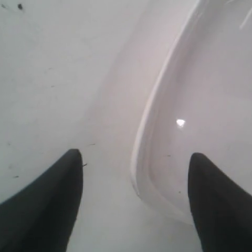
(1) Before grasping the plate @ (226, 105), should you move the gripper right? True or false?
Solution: true
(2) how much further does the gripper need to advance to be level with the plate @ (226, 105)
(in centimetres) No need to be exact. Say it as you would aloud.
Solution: thirteen centimetres
